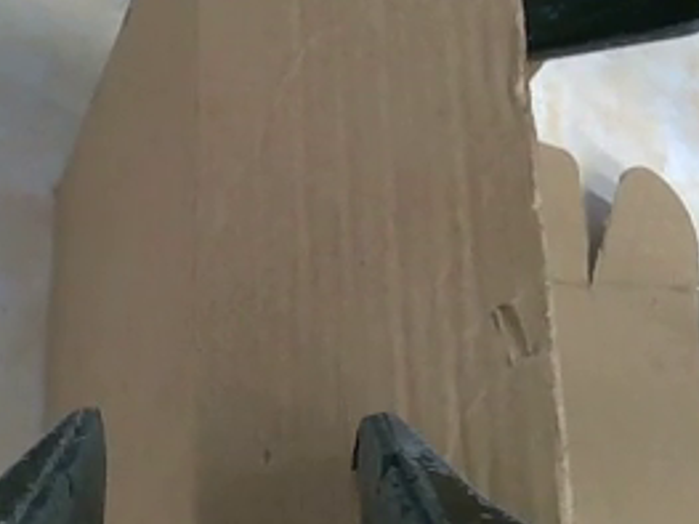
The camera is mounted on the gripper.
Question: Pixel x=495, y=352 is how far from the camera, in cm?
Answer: Roughly 16.1 cm

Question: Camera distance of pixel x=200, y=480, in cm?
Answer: Roughly 16.7 cm

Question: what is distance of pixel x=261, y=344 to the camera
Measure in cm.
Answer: Roughly 17.2 cm

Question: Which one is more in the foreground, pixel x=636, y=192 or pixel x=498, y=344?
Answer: Pixel x=498, y=344

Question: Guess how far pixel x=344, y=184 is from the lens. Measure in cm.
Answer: Roughly 17.7 cm

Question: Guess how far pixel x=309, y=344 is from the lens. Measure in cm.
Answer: Roughly 17.0 cm

